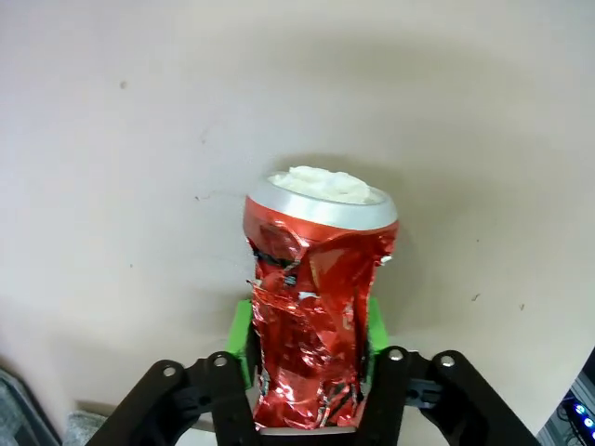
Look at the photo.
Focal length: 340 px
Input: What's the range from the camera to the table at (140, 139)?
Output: 13.6 cm
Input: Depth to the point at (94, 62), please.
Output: 12.4 cm
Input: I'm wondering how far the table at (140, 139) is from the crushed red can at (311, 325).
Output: 10.7 cm
